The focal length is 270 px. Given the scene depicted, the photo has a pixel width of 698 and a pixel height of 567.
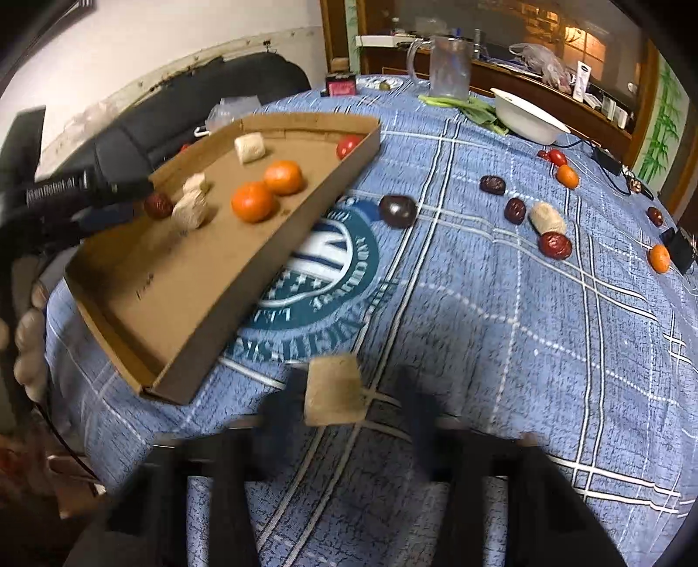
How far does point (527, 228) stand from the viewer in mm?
189

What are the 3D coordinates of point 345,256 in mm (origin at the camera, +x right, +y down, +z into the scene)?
(0, -30, 178)

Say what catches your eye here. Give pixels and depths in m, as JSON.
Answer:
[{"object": "tan block", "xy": [334, 389], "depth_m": 0.104}, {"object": "teal round emblem", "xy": [323, 279], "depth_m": 0.168}, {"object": "blue plaid tablecloth", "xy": [545, 371], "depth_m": 0.121}]

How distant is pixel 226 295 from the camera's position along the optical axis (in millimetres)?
126

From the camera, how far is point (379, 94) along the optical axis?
1.355 feet

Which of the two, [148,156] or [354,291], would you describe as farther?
[148,156]

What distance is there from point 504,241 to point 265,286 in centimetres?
17.8

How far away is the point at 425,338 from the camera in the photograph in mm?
137

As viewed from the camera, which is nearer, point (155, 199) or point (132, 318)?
point (132, 318)

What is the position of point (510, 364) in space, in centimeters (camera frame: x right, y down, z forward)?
(9.2, 3.5, 12.5)

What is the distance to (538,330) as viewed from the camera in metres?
0.136

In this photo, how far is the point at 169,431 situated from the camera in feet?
0.363

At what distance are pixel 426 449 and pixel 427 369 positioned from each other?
0.063m

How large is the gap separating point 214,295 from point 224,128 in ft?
0.864

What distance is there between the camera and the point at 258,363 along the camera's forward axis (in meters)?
0.138

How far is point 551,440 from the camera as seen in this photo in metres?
0.098

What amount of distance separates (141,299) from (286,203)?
0.472 ft

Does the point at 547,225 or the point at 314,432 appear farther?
the point at 547,225
